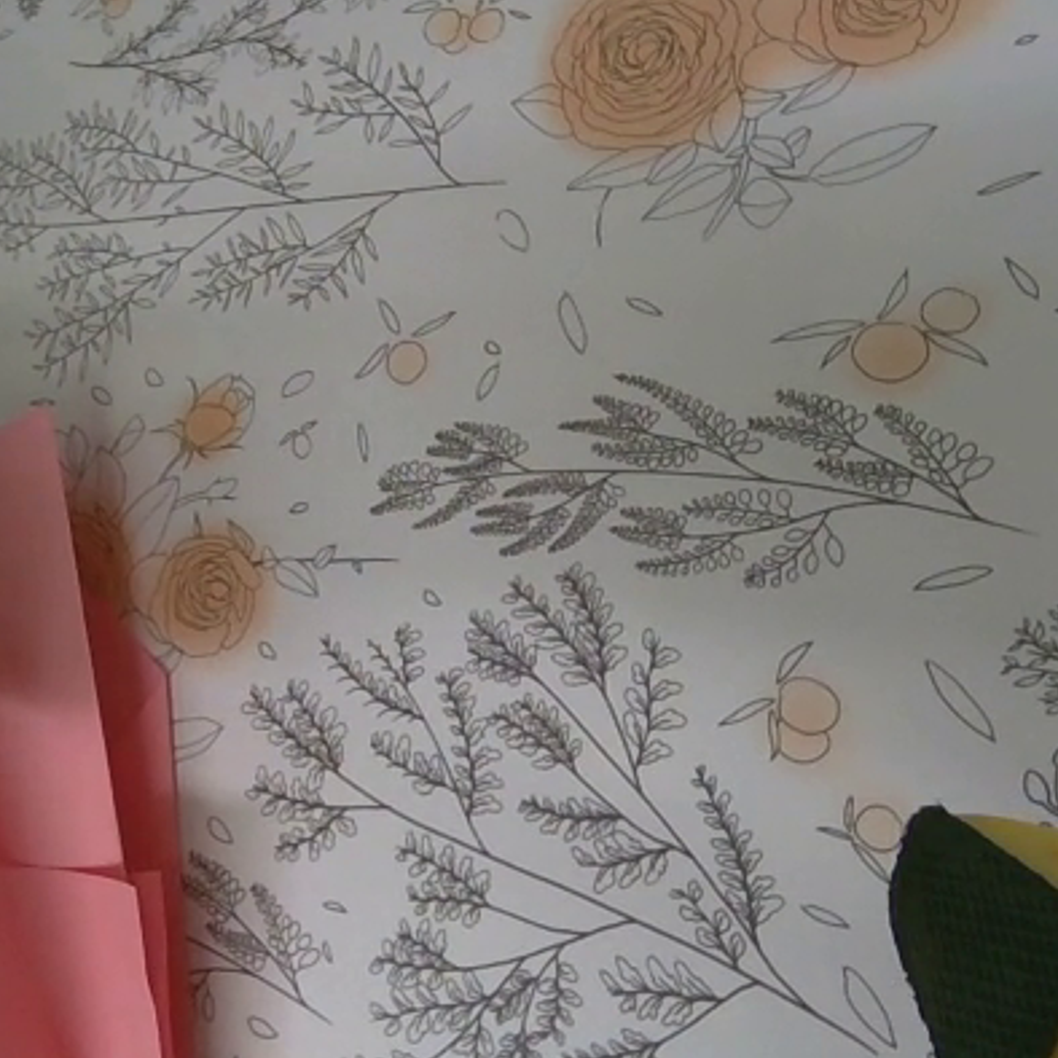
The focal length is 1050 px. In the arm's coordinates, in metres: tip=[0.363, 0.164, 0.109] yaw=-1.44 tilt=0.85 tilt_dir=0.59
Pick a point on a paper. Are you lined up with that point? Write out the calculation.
Paper: pixel (33, 930)
Spot straight below the gripper: (644, 832)
Gap right in the picture ≈ -0.121 m
Gap up in the picture ≈ -0.018 m
Picture right, in the arm's axes = (cos(yaw), sin(yaw)) = (cos(-1.44), sin(-1.44)) = (0.130, -0.991)
Picture up, in the arm's axes = (-sin(yaw), cos(yaw)) = (0.991, 0.130)
Move = gap right × picture right + gap up × picture up = -0.121 × (0.130, -0.991) + (-0.018) × (0.991, 0.130) = (-0.034, 0.118) m
Goal = tip + move = (0.363, 0.164) + (-0.034, 0.118) = (0.329, 0.282) m
Length of the move = √((-0.034)² + 0.118²) = 0.123 m
Lined up (within 0.02 m)? 0.123 ≥ 0.02, so no
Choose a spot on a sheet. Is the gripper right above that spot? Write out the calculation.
Sheet: pixel (605, 304)
Spot straight below the gripper: (644, 832)
Gap right in the picture ≈ 0.001 m
Gap up in the picture ≈ 0.095 m
Picture right, in the arm's axes = (cos(yaw), sin(yaw)) = (cos(-1.44), sin(-1.44)) = (0.130, -0.991)
Picture up, in the arm's axes = (-sin(yaw), cos(yaw)) = (0.991, 0.130)
Move = gap right × picture right + gap up × picture up = 0.001 × (0.130, -0.991) + 0.095 × (0.991, 0.130) = (0.094, 0.011) m
Goal = tip + move = (0.363, 0.164) + (0.094, 0.011) = (0.457, 0.175) m
Length of the move = √(0.094² + 0.011²) = 0.095 m
Lined up (within 0.02 m)? 0.095 ≥ 0.02, so no
